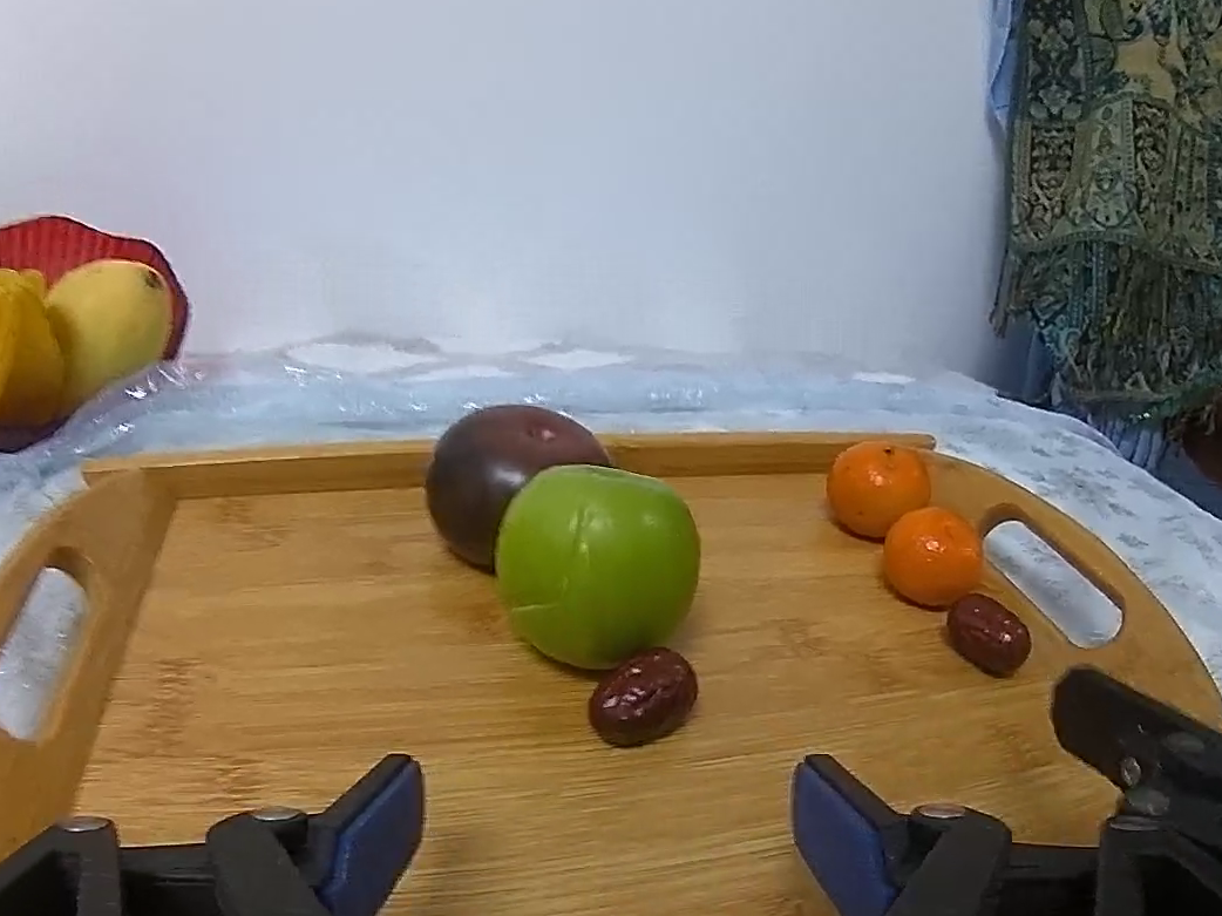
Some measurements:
Was the camera aimed too far right to have the red bowl near (47, 244) centred? yes
If someone said the patterned shawl is to the right of the green apple in this photo, would they be wrong? no
Assuming the lens faces north, is the green apple east or west of the patterned shawl? west
Plotting raw top-origin pixel (x, y) centers on a standard y-up chart, which point sits nearer the chart's top, the patterned shawl or the green apple? the green apple
